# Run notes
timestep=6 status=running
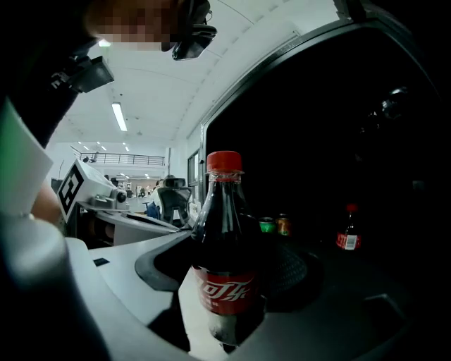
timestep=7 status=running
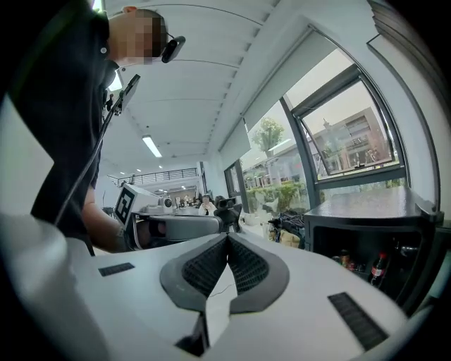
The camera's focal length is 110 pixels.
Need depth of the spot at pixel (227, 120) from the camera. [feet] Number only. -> 6.6
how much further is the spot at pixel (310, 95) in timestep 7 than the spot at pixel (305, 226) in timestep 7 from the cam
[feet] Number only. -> 1.5
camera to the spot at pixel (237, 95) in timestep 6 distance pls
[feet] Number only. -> 0.4
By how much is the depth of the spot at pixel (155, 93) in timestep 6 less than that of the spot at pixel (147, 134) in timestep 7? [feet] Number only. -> 1.7
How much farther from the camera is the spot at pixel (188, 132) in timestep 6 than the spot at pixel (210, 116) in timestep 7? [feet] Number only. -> 2.3
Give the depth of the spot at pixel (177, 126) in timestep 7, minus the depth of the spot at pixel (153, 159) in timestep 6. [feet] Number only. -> -7.3
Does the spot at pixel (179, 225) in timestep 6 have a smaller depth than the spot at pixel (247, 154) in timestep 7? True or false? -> true
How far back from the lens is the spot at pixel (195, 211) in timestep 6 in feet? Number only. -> 7.1
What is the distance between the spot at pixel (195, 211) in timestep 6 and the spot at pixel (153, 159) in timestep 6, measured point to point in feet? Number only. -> 13.2
